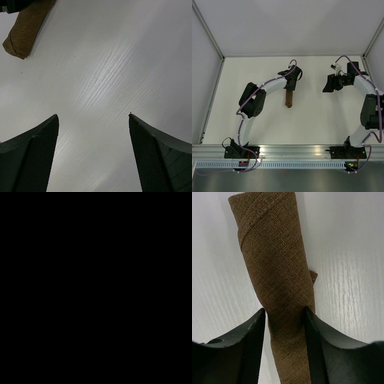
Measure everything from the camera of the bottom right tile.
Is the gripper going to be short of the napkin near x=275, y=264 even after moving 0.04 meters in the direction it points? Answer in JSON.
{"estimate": false}

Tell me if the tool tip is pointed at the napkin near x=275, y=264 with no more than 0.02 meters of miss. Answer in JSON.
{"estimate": false}

